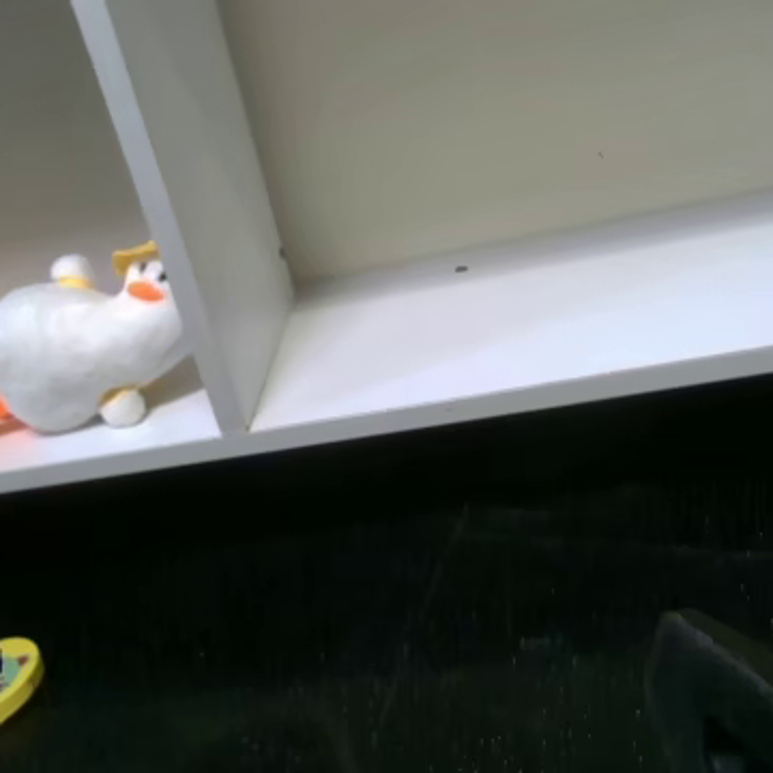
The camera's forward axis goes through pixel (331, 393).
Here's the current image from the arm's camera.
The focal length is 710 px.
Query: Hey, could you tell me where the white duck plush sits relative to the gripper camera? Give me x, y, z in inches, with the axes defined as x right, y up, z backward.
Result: -4.8, 0.9, -13.4
